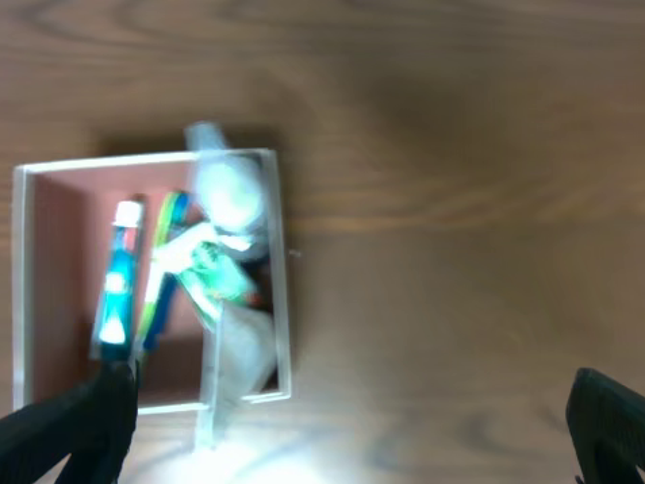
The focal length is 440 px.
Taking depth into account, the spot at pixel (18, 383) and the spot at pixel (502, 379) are 16.0 inches apart.
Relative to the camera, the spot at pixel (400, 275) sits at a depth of 17.0 inches.
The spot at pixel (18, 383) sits 13.0 inches from the camera.
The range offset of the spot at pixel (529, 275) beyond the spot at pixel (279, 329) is 3.8 inches.
